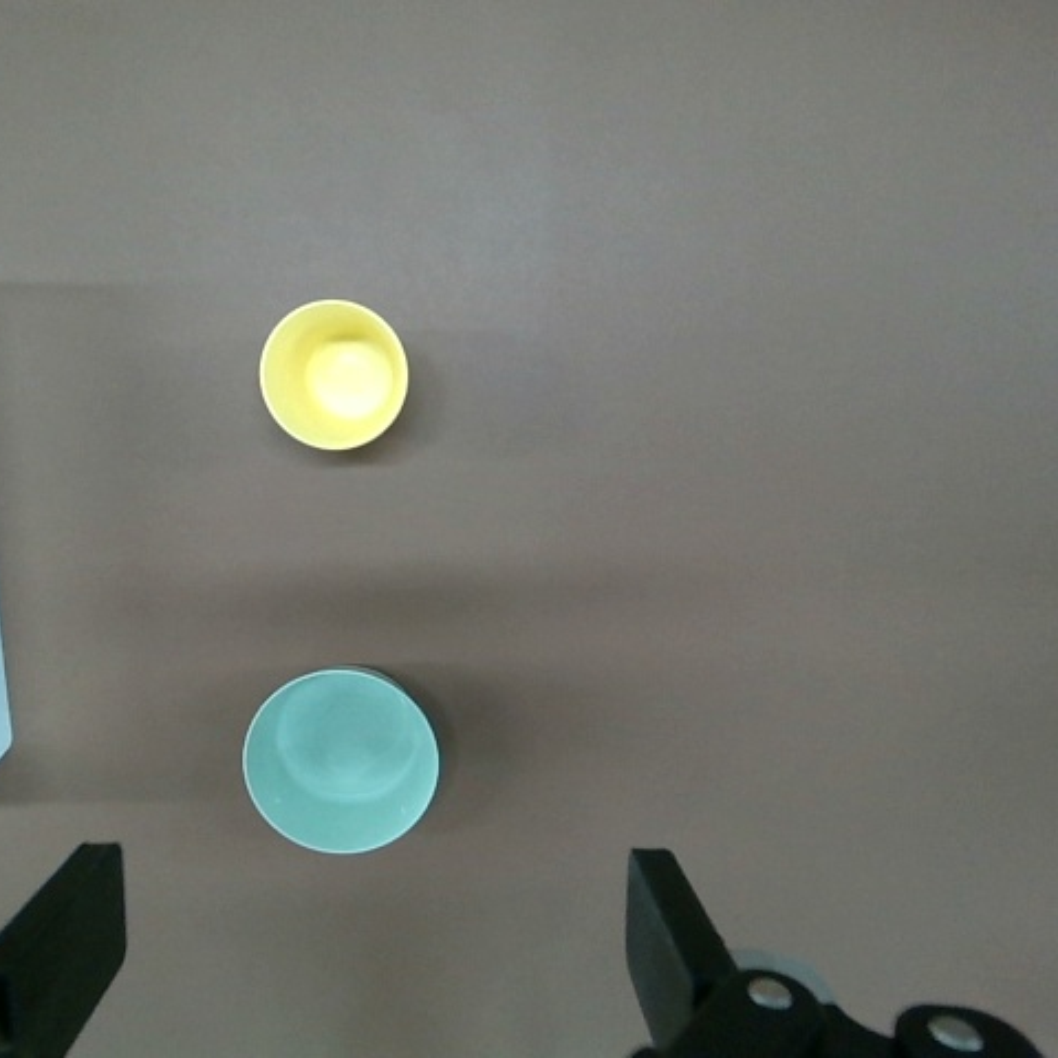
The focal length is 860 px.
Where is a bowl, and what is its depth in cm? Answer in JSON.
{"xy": [342, 748], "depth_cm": 56.1}
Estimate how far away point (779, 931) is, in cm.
59.2
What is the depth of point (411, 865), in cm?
59.1
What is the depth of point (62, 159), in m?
0.497
